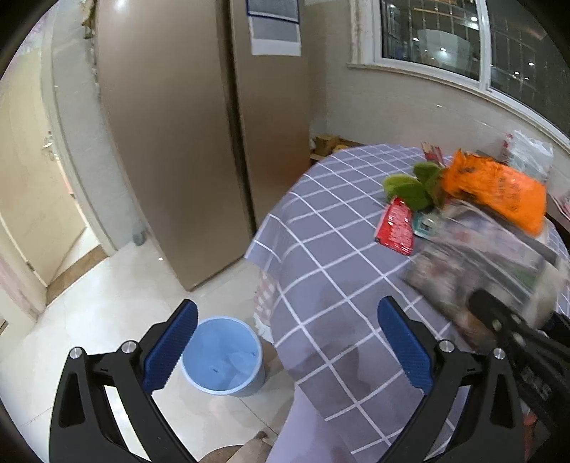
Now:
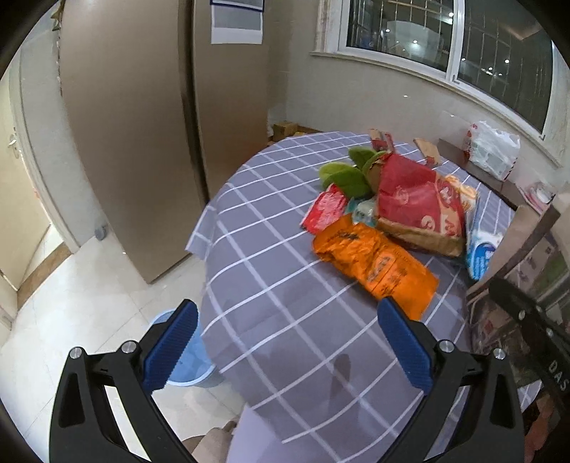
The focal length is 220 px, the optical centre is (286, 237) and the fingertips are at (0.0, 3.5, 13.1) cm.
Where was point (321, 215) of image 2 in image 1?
[392, 227]
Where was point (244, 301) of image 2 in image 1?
[325, 310]
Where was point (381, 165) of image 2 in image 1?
[443, 179]
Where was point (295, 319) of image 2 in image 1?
[375, 327]
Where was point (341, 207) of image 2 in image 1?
[409, 220]
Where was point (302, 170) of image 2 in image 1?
[362, 181]
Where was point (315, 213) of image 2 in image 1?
[386, 225]
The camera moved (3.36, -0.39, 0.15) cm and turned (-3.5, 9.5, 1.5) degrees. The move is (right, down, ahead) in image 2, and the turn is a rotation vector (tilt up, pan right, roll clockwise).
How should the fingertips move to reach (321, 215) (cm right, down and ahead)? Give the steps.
Match in image 1: (392, 227)
Lens distortion: too large to triangulate
Depth ≈ 20.5 cm
Right of the camera = (x - centre x) × depth / focal length = (321 - 286) × 20.5 / 220 = 3.3 cm
Down from the camera = (y - centre y) × depth / focal length = (215 - 237) × 20.5 / 220 = -2.0 cm
Offset = (right, down, depth) - fingertips = (3.3, -2.0, 20.5) - (0.0, 3.5, 13.1) = (3.3, -5.5, 7.4) cm
Would the fingertips close on that exact spot? no
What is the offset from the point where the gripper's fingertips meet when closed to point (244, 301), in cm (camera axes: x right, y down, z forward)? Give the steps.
Match in image 1: (325, 310)
Lens distortion: too large to triangulate
Depth ≈ 15.0 cm
Right of the camera ≈ -3.0 cm
Down from the camera ≈ 4.5 cm
Offset = (right, down, depth) - fingertips = (-3.0, 4.5, 15.0) - (0.0, 3.5, 13.1) = (-3.0, 1.0, 1.9) cm
Would the fingertips close on that exact spot? no
